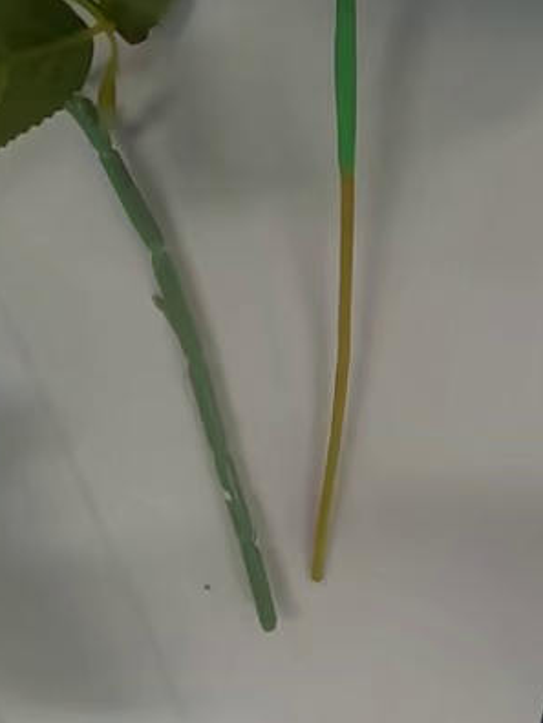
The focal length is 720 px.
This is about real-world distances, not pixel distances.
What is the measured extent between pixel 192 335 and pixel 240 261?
0.026 meters

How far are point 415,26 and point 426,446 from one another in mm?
111

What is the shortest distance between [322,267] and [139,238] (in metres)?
0.050

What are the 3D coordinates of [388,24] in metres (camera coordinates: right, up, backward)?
(0.026, 0.076, -0.159)

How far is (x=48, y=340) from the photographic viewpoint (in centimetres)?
21.3

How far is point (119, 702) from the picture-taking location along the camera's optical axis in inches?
11.16

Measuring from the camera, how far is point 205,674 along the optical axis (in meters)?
0.267

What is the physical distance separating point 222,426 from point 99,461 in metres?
0.045

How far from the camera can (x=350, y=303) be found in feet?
0.627

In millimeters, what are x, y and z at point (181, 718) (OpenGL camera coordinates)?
(-34, -136, -281)

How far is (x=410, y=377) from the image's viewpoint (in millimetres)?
198

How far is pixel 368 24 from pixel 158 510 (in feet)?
0.517

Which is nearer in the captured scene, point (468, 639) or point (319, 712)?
point (468, 639)

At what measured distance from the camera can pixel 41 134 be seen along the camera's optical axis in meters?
0.184

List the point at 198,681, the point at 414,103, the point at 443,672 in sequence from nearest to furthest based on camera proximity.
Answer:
the point at 414,103, the point at 443,672, the point at 198,681

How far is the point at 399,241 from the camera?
7.14 inches

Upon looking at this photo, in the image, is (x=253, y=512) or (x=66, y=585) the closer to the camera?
(x=253, y=512)

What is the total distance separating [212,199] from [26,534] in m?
0.142

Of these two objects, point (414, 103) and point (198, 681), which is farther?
point (198, 681)

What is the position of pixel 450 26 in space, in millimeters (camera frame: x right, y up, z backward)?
(40, 74, -157)

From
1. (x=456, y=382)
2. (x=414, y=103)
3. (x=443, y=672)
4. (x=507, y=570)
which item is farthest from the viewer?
(x=443, y=672)

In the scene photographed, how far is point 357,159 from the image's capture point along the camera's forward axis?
17.4 centimetres

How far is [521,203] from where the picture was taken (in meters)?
0.172
